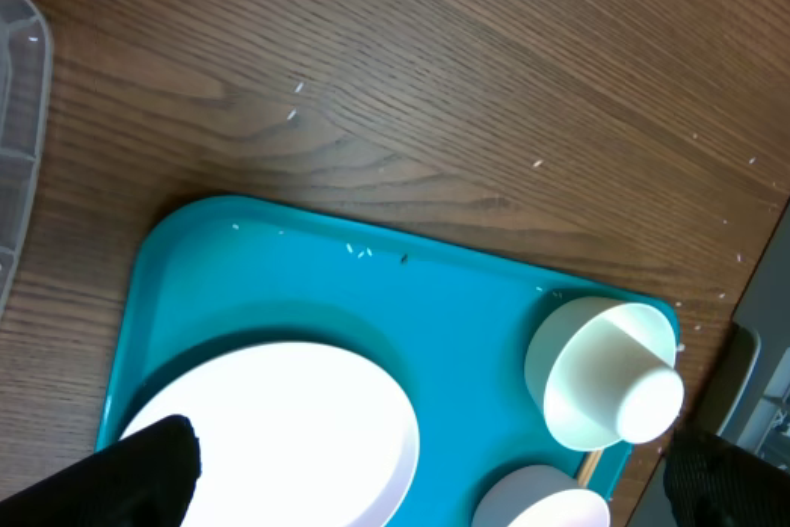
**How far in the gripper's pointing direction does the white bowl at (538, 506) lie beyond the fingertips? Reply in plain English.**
18.5 cm from the fingertips.

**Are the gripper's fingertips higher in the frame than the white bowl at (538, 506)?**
Yes.

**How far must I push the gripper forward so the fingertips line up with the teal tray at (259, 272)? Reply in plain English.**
It's 18.2 cm.

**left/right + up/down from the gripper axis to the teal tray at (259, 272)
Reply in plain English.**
The gripper should go 10.0 cm left and 5.4 cm down.

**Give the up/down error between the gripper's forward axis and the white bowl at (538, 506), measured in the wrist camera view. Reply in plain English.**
Around 25.6 cm down, I think.

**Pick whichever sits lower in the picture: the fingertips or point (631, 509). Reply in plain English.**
In the picture, point (631, 509) appears lower than the fingertips.

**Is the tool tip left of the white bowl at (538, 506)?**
yes

